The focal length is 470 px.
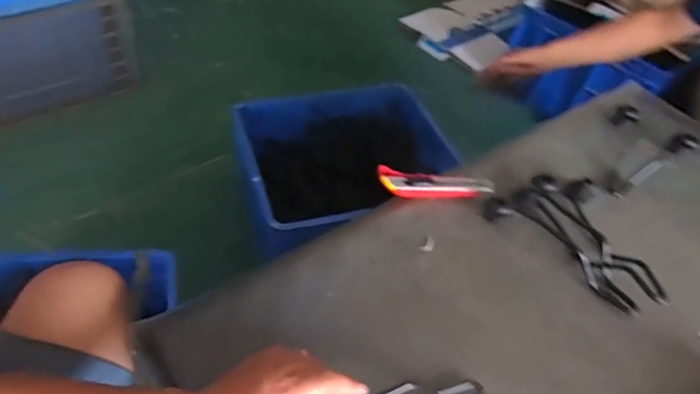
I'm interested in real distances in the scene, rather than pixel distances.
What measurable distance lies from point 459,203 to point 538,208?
0.102 metres

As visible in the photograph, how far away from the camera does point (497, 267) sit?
1.988ft

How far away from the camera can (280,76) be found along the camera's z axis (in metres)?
2.024

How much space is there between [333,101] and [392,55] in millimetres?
929

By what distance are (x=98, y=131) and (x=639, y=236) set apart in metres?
1.413

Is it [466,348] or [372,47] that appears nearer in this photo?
[466,348]

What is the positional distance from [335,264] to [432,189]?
0.183m

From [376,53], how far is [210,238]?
117.3cm

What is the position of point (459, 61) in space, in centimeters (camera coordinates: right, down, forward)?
(52.4, -66.6, 236.1)

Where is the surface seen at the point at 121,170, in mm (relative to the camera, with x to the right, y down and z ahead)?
(-752, -86, 1462)

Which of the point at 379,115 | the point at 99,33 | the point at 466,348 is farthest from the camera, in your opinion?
the point at 379,115

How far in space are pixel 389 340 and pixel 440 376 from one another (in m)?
0.060

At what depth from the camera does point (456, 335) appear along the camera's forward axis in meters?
0.535

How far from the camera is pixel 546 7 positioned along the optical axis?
6.063 ft

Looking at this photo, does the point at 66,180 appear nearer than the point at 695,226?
No

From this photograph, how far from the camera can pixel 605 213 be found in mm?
680

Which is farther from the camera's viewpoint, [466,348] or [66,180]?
[66,180]

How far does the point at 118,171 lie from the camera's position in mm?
1456

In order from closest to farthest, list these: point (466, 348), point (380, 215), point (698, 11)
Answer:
point (466, 348), point (380, 215), point (698, 11)

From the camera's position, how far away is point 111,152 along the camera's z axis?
1.440m

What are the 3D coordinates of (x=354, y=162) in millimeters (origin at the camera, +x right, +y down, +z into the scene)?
(10, -121, 1633)

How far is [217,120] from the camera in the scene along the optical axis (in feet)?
5.054

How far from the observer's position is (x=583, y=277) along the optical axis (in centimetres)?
60.5
